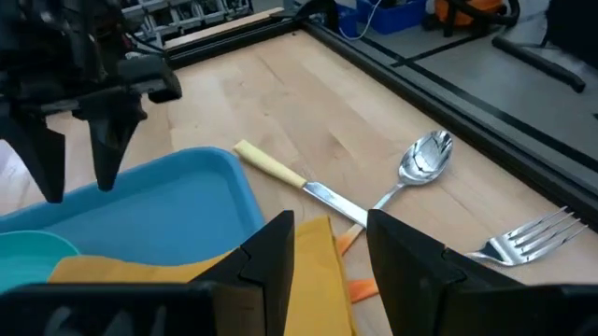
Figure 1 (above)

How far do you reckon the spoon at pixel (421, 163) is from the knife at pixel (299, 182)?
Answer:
~0.12 m
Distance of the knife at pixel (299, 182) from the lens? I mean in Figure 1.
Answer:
~0.31 m
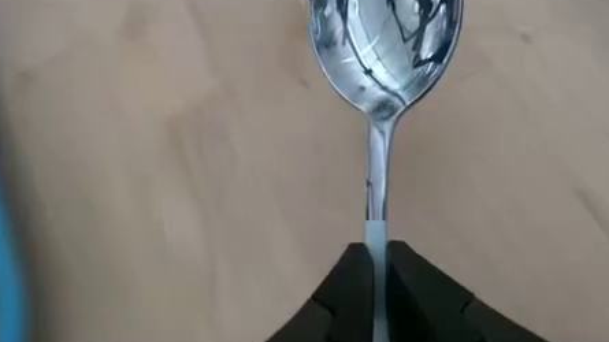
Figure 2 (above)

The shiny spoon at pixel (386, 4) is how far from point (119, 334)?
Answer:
~0.15 m
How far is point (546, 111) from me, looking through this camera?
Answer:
~0.15 m
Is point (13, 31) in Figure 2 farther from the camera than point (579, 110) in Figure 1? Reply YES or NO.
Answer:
NO
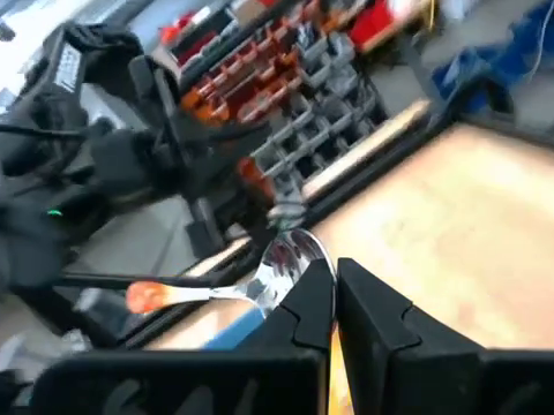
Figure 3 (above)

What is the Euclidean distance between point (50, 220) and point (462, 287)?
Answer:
~0.35 m
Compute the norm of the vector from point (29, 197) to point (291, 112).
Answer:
~1.98 m
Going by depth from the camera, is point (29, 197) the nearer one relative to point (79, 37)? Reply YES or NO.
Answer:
YES
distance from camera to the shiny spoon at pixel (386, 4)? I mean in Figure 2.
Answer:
~0.10 m
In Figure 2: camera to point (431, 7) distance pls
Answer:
~0.10 m
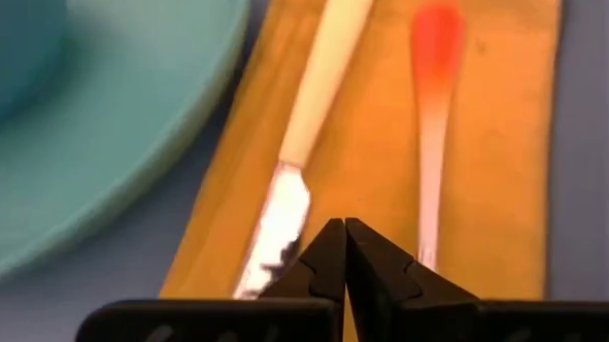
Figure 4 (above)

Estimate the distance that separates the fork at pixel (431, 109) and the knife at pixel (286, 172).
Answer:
~0.06 m
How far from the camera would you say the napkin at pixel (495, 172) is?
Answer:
~0.12 m
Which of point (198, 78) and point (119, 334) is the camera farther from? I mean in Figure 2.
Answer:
point (198, 78)
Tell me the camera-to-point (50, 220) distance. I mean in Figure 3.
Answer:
~0.29 m
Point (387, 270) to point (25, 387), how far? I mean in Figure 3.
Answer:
~0.74 m
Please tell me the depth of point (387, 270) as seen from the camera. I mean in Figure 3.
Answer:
~0.43 m
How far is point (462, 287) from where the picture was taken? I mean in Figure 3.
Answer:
~0.34 m
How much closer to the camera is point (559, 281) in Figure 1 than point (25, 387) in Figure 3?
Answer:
0.53 m
